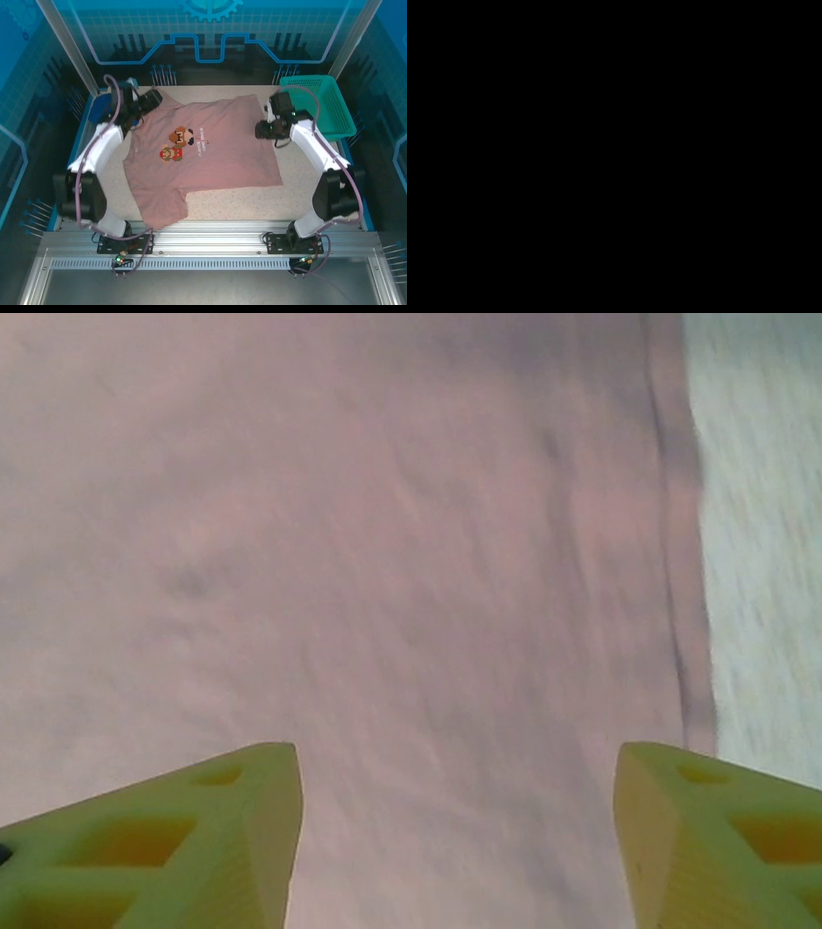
Do you know how far the fingertips are from the cloth at x=328, y=454?
[1] 8.3cm [2] 36.1cm [3] 17.3cm
3

